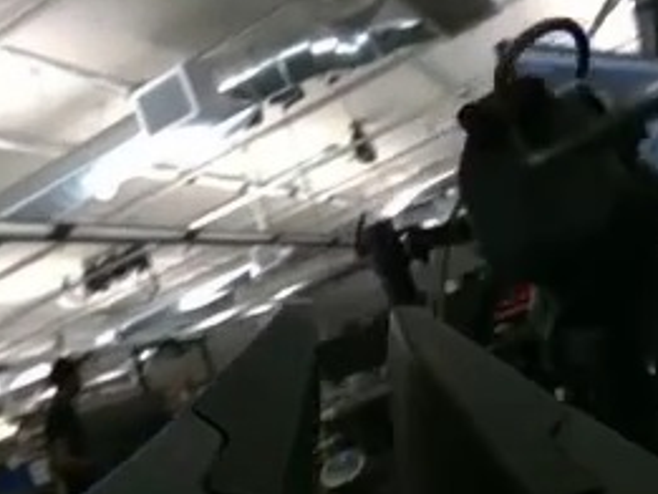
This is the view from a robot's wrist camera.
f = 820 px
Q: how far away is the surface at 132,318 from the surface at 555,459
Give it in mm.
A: 5604 millimeters
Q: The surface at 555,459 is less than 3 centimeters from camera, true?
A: no
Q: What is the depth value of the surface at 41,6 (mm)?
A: 3319 millimeters
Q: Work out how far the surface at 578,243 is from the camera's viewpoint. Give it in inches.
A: 11.8 inches
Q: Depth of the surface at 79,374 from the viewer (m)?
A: 5.229 meters
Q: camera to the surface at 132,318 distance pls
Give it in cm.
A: 548.6 centimeters
